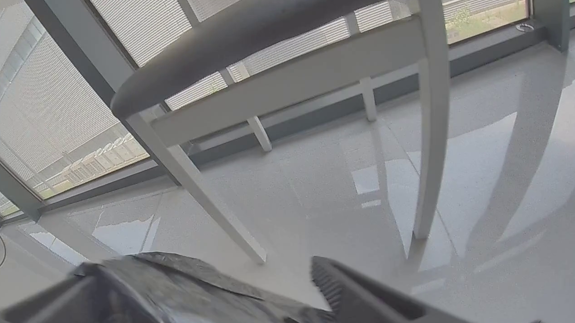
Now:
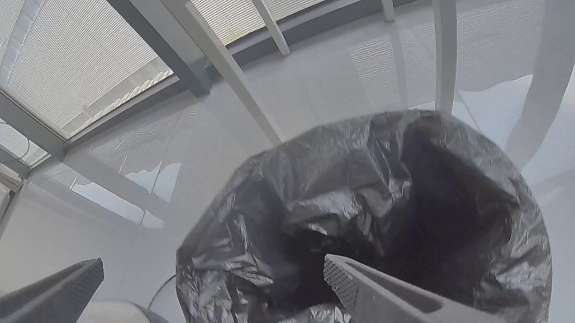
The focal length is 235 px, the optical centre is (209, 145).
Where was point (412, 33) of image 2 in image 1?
[391, 132]
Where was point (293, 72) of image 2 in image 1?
[274, 172]
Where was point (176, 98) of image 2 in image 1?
[156, 180]
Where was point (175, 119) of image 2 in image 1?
[154, 204]
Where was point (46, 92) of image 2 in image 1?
[25, 152]
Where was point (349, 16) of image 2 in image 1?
[331, 114]
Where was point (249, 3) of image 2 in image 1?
hidden
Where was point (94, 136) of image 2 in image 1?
[71, 202]
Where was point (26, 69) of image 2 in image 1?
[7, 127]
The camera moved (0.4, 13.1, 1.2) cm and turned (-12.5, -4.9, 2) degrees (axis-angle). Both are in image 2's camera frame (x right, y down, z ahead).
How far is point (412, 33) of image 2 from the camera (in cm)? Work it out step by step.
Match in image 1: (391, 132)
Lens distortion: too large to triangulate
Depth: about 43.1 cm
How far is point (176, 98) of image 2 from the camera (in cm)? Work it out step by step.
Match in image 1: (156, 180)
Lens distortion: small
With the camera's turn undone = (156, 180) rotated by (12.5, 4.9, -2) degrees = (178, 130)
Parallax in y = 130 - 98 = 32 px
Pixels from centre = 130 - 145 = -15 px
Depth = (focal length * move down - pixels from centre * move ahead) / parallax = (235 * 13.1 - (-15) * 1.2) / 32 = (3078.5 - (-18)) / 32 = 3096.5 / 32 = 96.8 cm
